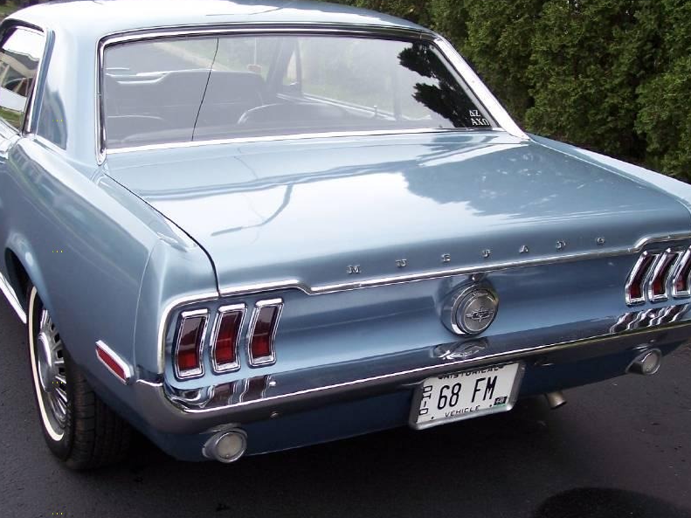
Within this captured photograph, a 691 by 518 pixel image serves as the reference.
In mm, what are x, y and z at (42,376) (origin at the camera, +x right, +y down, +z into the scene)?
(-1135, 438, 3348)

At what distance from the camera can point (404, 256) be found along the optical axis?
253cm

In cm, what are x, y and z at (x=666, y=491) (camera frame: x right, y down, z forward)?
(116, 84, 328)

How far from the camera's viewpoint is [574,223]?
111 inches

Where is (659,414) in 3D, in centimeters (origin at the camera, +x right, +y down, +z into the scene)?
(137, 68, 395)

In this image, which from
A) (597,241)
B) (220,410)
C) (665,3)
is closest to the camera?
(220,410)

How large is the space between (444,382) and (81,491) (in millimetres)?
1359

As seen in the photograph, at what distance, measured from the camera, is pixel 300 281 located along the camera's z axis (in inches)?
94.2

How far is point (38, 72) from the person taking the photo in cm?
365

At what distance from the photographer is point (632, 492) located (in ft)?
10.7

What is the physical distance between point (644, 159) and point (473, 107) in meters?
4.39

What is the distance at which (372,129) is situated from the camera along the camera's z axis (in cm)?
370

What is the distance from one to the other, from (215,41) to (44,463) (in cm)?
177

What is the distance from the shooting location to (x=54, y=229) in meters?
2.93

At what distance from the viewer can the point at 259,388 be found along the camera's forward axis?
2.39 metres

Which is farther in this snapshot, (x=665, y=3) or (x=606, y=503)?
(x=665, y=3)

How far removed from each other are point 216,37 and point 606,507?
7.60 ft

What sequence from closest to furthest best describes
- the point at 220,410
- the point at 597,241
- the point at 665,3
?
the point at 220,410 → the point at 597,241 → the point at 665,3

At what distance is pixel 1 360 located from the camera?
4220mm

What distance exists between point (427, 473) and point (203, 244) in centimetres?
146

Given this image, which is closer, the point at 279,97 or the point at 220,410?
the point at 220,410

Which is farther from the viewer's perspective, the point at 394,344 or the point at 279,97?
the point at 279,97

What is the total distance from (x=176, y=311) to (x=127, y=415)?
50cm
